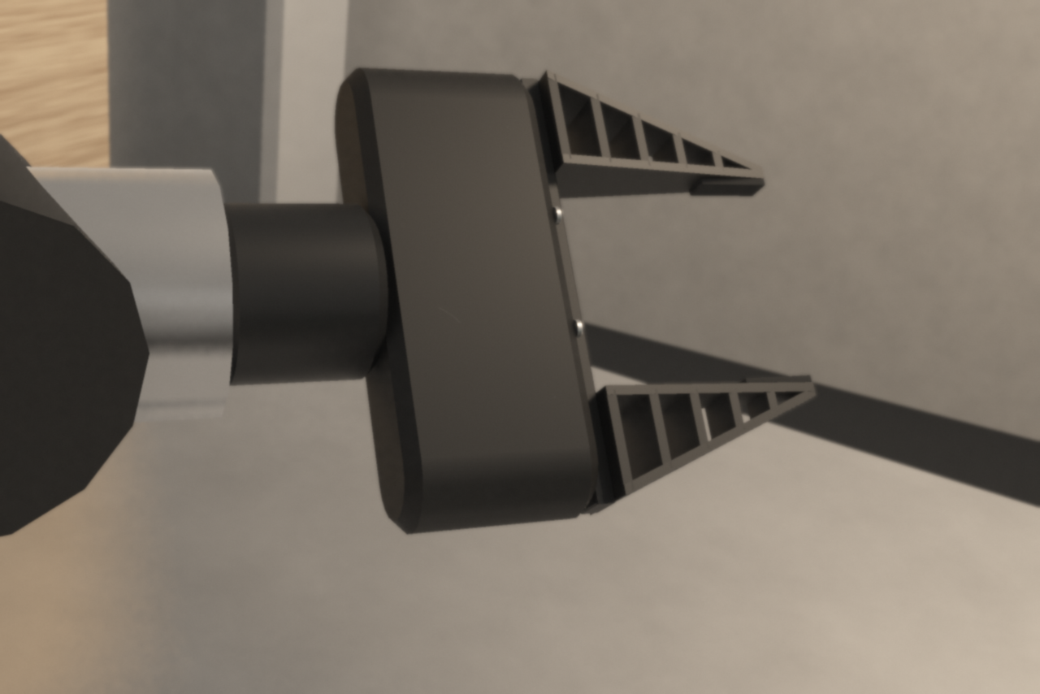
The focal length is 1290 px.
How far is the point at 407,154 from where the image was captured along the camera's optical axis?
0.349 metres

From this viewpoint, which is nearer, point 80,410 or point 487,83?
point 80,410

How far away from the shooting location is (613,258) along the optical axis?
7.930ft

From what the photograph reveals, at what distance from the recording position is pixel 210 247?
0.995 feet

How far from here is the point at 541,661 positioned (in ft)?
1.797

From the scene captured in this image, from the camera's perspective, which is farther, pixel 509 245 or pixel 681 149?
pixel 681 149

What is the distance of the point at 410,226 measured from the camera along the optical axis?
1.120ft

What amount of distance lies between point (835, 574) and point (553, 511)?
33.8 cm

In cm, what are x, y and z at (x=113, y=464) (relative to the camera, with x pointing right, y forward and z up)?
(-20.5, 64.9, -5.9)

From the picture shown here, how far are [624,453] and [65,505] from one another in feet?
1.196

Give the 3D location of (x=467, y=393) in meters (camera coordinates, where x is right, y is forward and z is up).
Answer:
(-0.013, 0.331, -0.012)

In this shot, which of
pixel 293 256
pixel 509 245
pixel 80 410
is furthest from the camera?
pixel 509 245

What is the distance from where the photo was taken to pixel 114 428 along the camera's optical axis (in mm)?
299

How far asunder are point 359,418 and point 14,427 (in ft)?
1.439

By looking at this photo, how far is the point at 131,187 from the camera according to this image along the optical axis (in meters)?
0.306

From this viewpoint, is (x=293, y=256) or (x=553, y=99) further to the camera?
(x=553, y=99)

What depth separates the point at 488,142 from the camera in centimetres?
35.9

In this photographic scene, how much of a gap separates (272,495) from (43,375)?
14.29 inches

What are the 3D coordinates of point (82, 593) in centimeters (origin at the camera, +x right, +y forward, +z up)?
(-18.8, 55.2, -10.6)

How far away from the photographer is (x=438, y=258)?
1.119 ft

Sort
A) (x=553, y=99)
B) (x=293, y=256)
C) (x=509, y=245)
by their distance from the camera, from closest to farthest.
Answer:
(x=293, y=256)
(x=509, y=245)
(x=553, y=99)

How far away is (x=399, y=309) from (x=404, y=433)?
0.107 ft

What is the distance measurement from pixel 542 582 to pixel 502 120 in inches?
11.58
